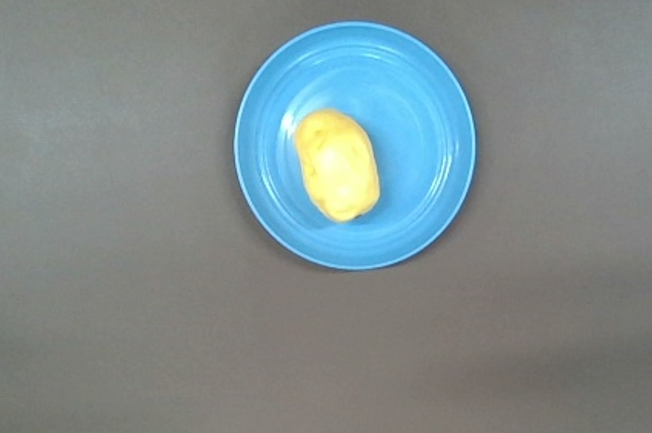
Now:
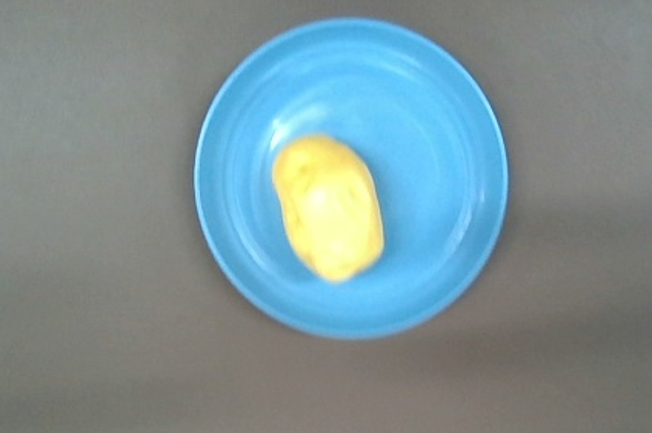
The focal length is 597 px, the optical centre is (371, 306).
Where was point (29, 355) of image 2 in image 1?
[99, 286]
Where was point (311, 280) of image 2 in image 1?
[323, 225]
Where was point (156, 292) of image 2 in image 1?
[200, 235]
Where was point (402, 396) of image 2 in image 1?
[395, 324]
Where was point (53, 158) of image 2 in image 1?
[125, 129]
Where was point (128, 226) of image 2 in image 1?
[181, 182]
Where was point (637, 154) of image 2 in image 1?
[580, 127]
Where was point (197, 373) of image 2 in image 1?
[231, 302]
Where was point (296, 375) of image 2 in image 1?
[310, 305]
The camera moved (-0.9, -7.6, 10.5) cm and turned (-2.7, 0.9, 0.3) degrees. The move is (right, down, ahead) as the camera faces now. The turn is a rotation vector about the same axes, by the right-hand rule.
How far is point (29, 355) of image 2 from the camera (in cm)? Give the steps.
Match in image 1: (99, 286)
Lens distortion: small
Without the rotation = (99, 286) rotated by (2.7, -0.9, -0.3) degrees = (87, 259)
Shift in y = 259 - 355 = -96 px
Pixels from centre = 259 - 306 = -47 px
Depth = (focal length * move down - pixels from centre * move ahead) / shift = (597 * (-7.6) - (-47) * 10.5) / (-96) = (-4537.2 - (-493.5)) / (-96) = -4043.7 / (-96) = 42.1 cm
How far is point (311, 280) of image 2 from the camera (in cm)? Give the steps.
Match in image 1: (323, 225)
Lens distortion: small
Without the rotation = (323, 225) rotated by (2.7, -0.9, -0.3) degrees = (313, 196)
Shift in y = 196 - 280 = -84 px
Pixels from centre = 196 - 306 = -110 px
Depth = (focal length * move down - pixels from centre * move ahead) / shift = (597 * (-7.6) - (-110) * 10.5) / (-84) = (-4537.2 - (-1155)) / (-84) = -3382.2 / (-84) = 40.3 cm
